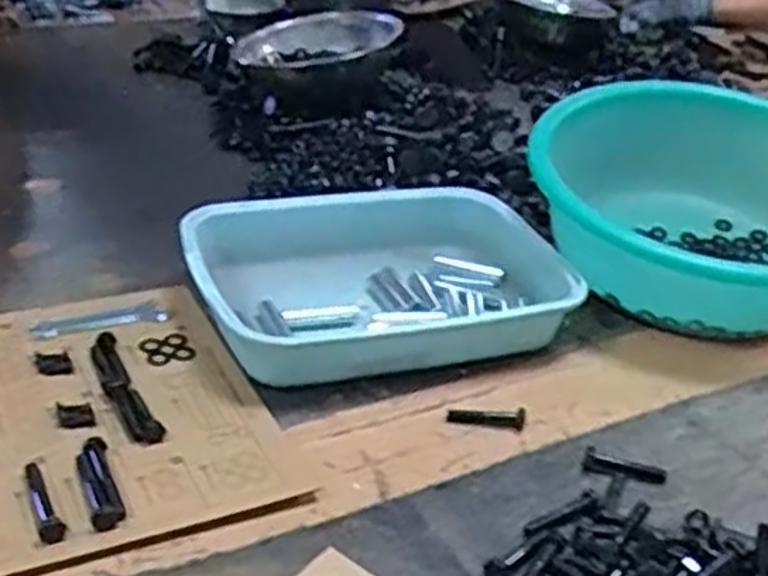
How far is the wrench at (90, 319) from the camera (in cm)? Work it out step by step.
Opposite edges: (29, 331), (166, 310)
Actual span across the view: about 11.2 cm
Apparent span = sqrt((166 - 29)^2 + (331 - 310)^2) = 139 px
Focal length: about 950 px
Distance = focal length * actual span / apparent span = 950 * 11.2 / 139 = 76.5 cm
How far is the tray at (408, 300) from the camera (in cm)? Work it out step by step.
Opposite edges: (200, 300), (570, 266)
Actual span across the view: about 32.3 cm
Apparent span = sqrt((570 - 200)^2 + (300 - 266)^2) = 372 px
Distance = focal length * actual span / apparent span = 950 * 32.3 / 372 = 82.5 cm
